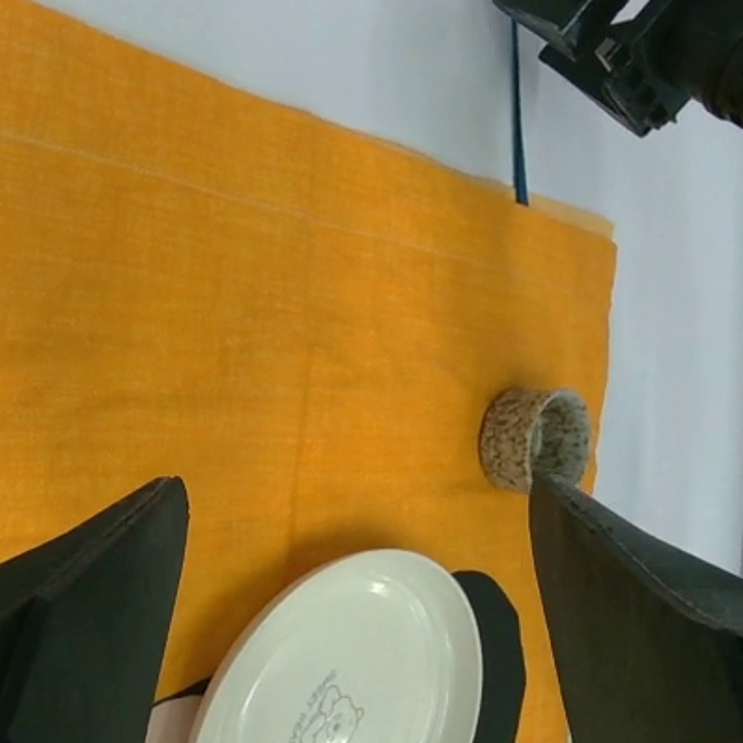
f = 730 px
**Question:** Compared with the jaws, is the speckled cup @ (514, 447) on the left or the right?
**Answer:** Right

**Question:** lateral delta fingertips to the round white plate @ (338, 712)
(in mm) Roughly is fine.
**Answer:** Left: 8 millimetres

**Question:** What is the depth gap between the gripper fingertips and the round white plate @ (338, 712), along the approach direction only in mm? Roughly is fine.
**Answer:** 43 millimetres

